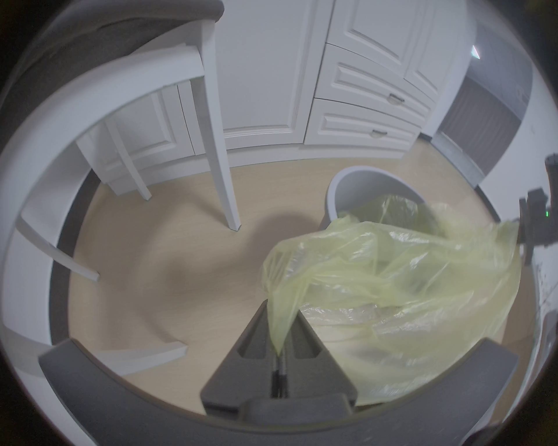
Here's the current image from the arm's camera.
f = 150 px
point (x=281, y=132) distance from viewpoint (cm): 48
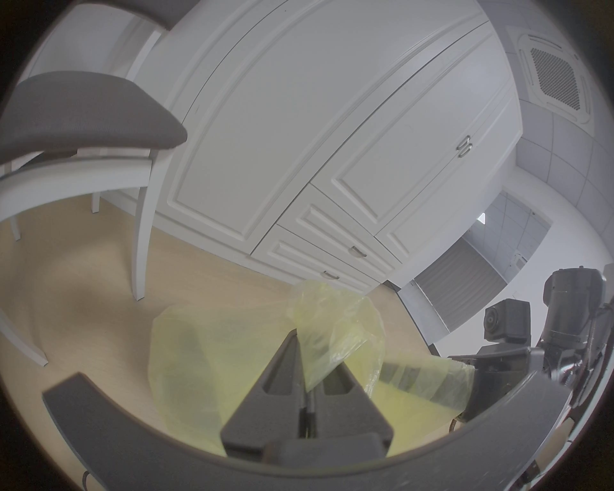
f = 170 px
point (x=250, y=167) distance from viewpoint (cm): 44
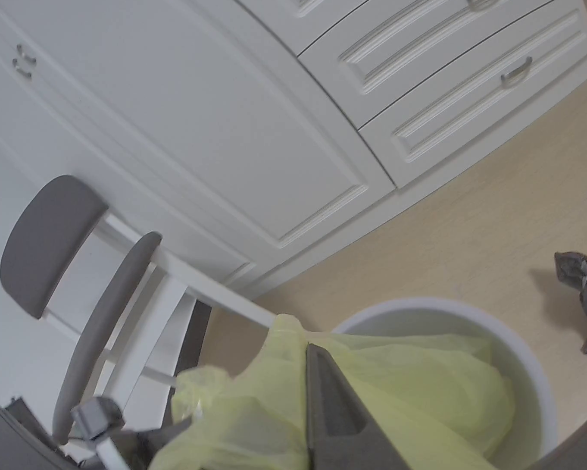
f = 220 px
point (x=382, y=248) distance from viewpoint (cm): 55
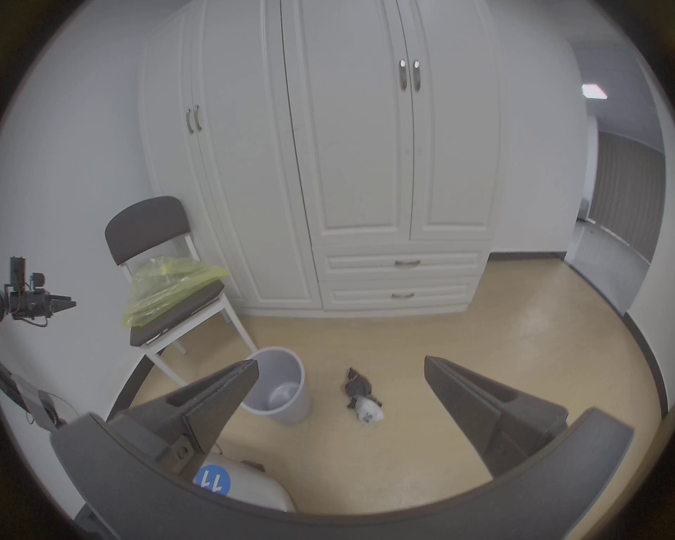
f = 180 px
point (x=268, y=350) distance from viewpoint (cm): 57
